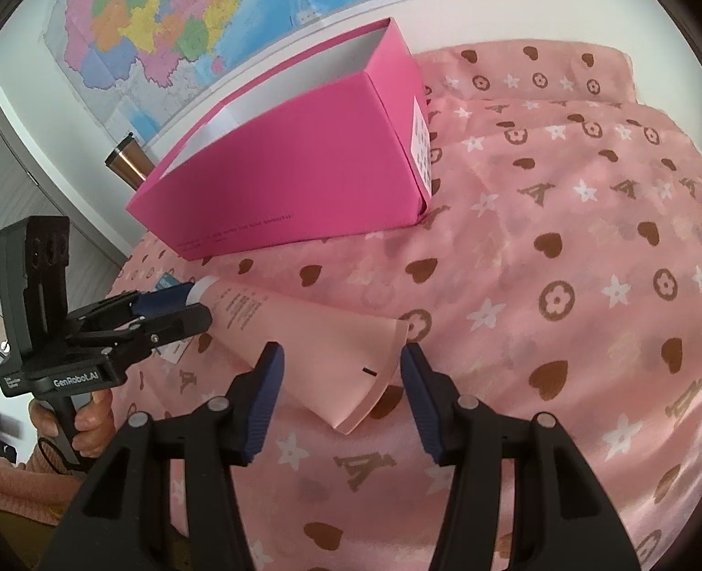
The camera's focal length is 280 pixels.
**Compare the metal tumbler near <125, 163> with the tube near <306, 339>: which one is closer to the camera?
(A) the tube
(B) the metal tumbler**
(A)

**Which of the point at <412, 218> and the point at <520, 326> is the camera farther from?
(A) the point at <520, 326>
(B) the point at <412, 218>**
(B)

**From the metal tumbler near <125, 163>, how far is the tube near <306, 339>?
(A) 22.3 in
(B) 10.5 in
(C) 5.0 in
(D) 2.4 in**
(A)

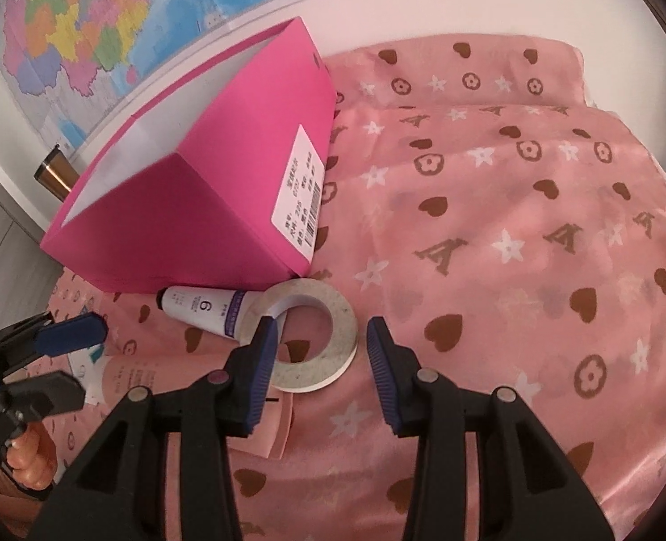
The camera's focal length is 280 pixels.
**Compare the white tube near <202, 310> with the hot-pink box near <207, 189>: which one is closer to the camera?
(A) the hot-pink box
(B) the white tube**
(A)

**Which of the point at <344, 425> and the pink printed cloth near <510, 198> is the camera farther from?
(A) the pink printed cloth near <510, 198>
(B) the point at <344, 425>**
(A)

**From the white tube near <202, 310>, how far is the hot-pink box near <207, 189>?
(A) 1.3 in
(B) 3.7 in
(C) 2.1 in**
(B)

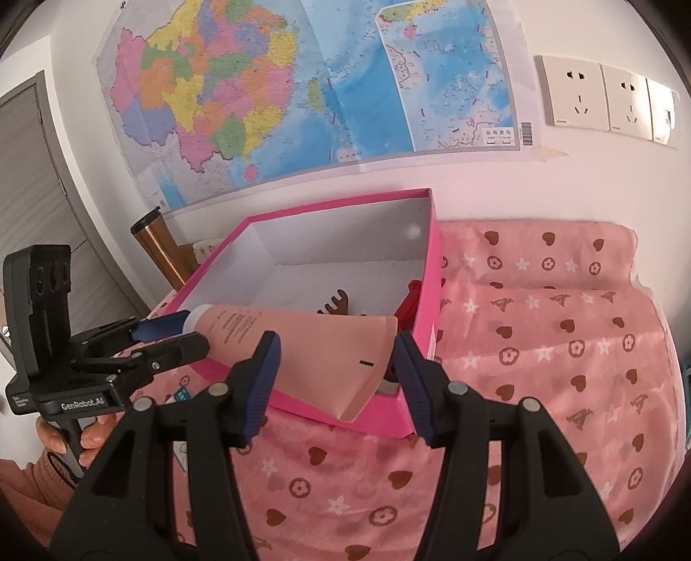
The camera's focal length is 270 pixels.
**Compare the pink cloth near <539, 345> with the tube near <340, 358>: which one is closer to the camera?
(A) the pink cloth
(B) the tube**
(B)

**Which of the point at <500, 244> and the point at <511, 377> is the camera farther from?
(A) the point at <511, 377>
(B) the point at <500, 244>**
(B)

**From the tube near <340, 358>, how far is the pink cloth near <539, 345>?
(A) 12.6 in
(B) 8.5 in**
(B)

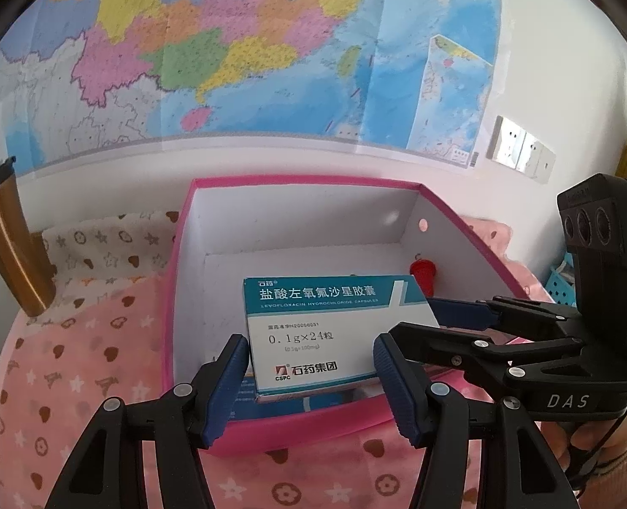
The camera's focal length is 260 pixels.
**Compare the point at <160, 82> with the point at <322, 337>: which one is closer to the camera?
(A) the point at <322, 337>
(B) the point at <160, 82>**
(A)

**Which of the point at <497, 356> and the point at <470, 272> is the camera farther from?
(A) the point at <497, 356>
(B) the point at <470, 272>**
(B)

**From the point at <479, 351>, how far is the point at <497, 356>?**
0.3 in

